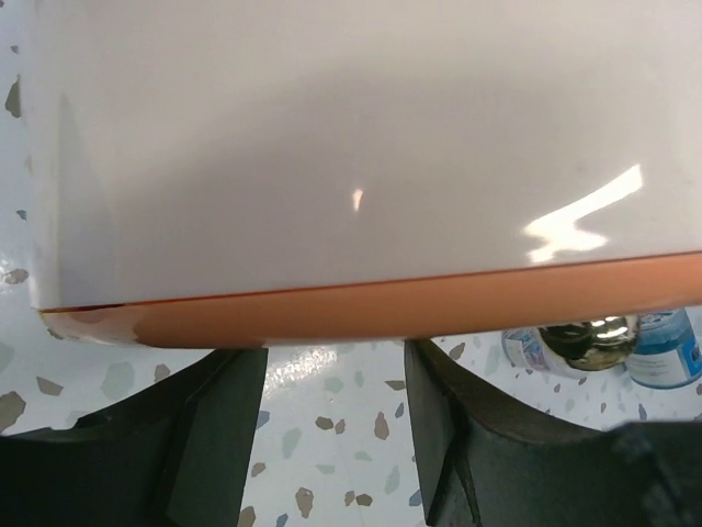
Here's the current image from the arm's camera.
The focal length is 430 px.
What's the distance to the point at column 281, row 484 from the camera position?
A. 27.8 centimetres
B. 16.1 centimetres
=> A
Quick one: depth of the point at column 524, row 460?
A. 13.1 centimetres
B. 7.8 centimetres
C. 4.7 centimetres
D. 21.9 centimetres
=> C
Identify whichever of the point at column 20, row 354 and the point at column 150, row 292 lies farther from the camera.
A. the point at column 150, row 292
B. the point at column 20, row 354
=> B
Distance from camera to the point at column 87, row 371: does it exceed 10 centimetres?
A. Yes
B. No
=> A
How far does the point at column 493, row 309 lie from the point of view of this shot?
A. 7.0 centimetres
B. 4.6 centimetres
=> A
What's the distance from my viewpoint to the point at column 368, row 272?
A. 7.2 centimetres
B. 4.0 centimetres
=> A
